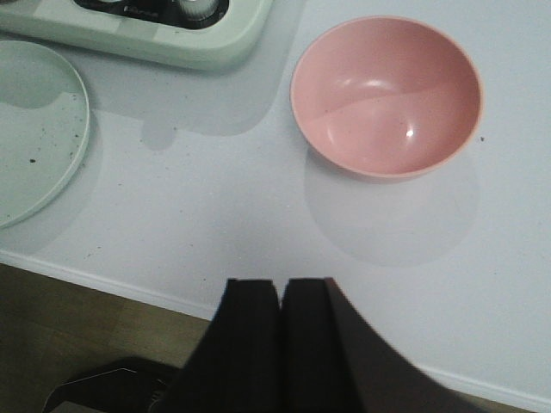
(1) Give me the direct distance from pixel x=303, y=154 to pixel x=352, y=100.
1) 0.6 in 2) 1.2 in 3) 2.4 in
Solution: 3
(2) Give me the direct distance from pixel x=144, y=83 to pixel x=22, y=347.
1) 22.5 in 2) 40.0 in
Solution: 2
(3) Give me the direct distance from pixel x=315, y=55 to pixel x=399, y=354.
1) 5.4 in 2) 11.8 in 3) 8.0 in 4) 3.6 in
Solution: 2
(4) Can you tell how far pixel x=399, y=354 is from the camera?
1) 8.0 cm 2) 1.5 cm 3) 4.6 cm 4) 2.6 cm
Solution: 1
